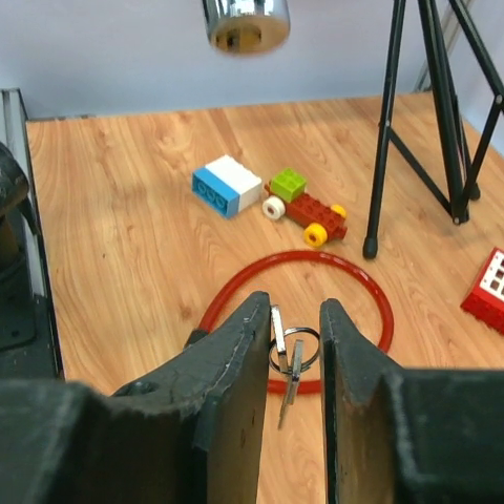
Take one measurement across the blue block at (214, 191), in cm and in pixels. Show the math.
Physical size ≈ 6.8 cm
Opposite edges: (193, 175), (238, 210)
Size in the image = √((238 - 193)² + (210 - 175)²) = 57 px
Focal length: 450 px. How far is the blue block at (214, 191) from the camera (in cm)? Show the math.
Distance = focal length · physical size / size in the image = 450 · 6.8 / 57 = 53.7 cm
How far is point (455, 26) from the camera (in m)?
0.834
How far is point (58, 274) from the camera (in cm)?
45.0
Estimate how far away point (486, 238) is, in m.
0.627
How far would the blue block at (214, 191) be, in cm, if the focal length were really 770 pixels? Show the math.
Distance = focal length · physical size / size in the image = 770 · 6.8 / 57 = 91.9 cm
